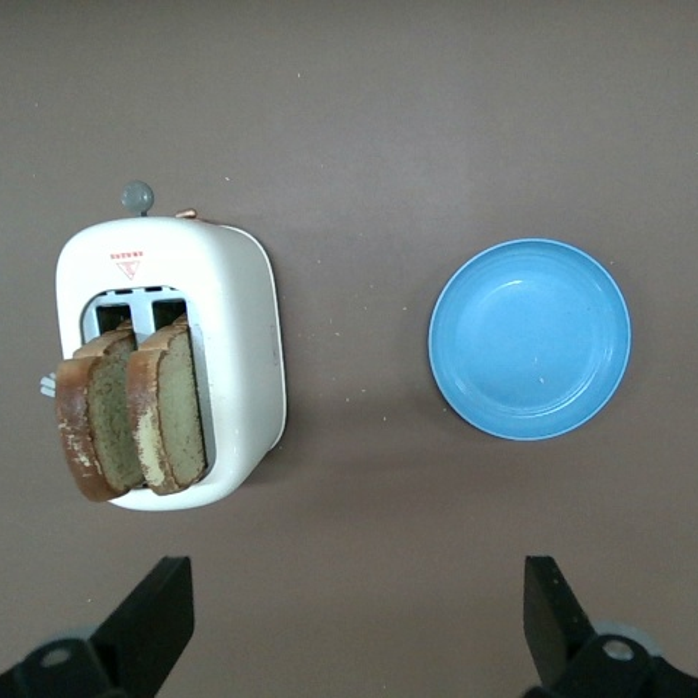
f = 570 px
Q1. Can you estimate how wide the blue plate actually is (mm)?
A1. About 201 mm

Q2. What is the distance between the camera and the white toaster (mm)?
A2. About 433 mm

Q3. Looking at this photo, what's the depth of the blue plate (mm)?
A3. About 564 mm

